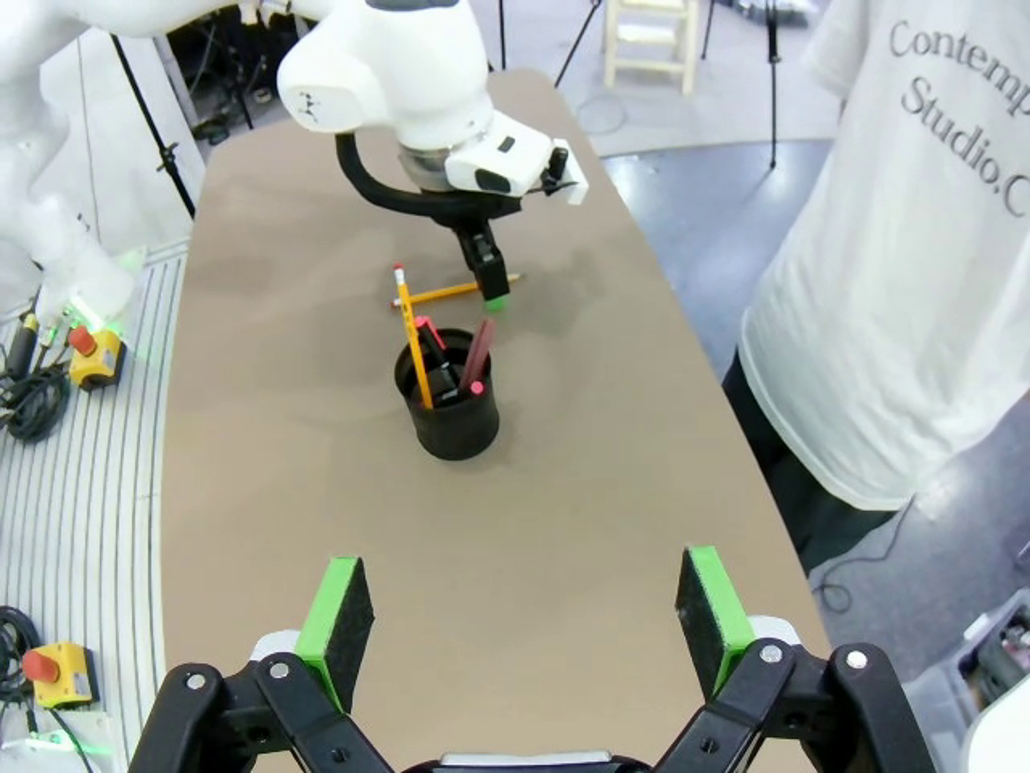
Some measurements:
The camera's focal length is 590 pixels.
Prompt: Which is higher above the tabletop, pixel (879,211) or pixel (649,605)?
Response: Pixel (879,211).

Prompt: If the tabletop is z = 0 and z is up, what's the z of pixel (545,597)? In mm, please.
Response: Approx. 0 mm.

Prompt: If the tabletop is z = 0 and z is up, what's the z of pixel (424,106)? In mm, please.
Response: Approx. 267 mm.

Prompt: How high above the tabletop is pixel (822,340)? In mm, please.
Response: Approx. 56 mm.

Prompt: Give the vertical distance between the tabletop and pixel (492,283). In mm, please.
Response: Approx. 74 mm.

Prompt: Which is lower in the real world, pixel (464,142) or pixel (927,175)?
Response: Pixel (464,142).

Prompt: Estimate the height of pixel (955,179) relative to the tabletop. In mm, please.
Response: Approx. 279 mm.

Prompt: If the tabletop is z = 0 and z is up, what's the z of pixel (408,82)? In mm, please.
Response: Approx. 289 mm.

